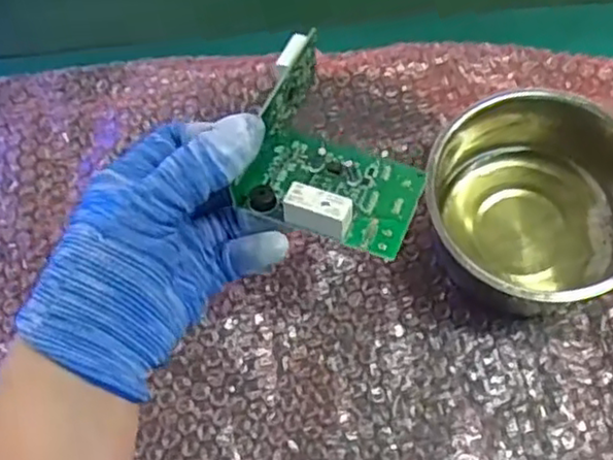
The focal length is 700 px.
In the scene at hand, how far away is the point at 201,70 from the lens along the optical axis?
0.470 metres

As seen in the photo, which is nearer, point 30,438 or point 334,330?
point 30,438

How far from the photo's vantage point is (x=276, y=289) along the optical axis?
1.388 feet

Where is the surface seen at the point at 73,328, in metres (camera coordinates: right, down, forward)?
(-0.090, 0.038, 0.278)

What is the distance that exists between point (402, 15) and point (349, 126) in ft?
0.538

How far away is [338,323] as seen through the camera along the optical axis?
1.373 ft

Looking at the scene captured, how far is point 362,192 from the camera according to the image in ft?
1.103

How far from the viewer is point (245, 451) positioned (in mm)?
394

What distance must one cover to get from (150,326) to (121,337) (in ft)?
0.046

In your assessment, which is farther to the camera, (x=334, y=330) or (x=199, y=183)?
(x=334, y=330)

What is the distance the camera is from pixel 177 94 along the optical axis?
1.509 ft

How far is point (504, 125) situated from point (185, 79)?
8.17 inches

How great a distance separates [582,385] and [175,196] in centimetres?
25.7

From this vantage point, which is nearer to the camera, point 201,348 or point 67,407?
point 67,407

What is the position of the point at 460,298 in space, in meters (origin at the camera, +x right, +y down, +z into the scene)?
(0.092, 0.041, 0.417)

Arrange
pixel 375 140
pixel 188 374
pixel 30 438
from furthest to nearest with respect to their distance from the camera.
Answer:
1. pixel 375 140
2. pixel 188 374
3. pixel 30 438

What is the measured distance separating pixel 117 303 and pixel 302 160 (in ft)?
0.381

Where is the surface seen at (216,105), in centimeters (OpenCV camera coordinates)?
(-5.7, -8.0, 45.2)

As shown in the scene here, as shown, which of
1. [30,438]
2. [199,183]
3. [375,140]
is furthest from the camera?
[375,140]

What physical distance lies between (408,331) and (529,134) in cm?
13.7

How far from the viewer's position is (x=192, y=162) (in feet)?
0.957

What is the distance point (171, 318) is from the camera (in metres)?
0.308

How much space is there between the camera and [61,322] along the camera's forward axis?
0.277m
